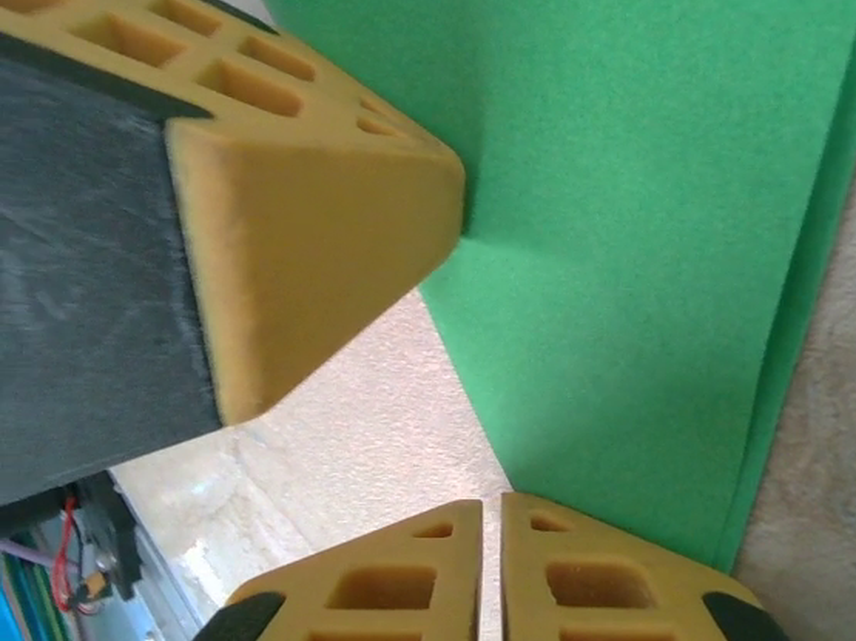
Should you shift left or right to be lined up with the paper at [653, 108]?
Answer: right
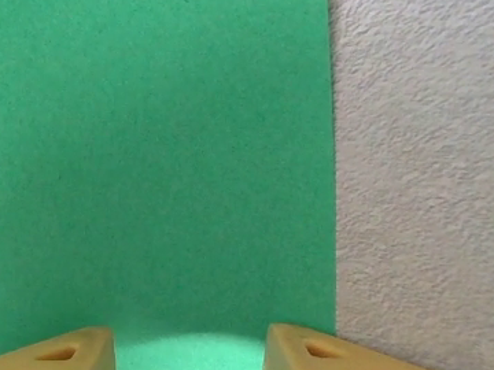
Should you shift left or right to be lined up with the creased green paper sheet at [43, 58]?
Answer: left
